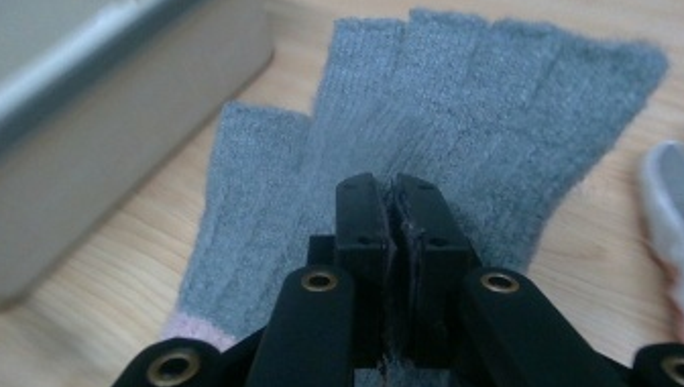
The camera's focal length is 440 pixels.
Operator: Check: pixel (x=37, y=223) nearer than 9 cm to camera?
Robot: Nope.
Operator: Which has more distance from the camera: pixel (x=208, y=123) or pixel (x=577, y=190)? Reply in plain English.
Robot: Comparing pixel (x=577, y=190) with pixel (x=208, y=123), the object at greater depth is pixel (x=208, y=123).
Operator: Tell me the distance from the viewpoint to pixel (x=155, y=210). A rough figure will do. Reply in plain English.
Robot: The range from the camera to pixel (x=155, y=210) is 25 cm.
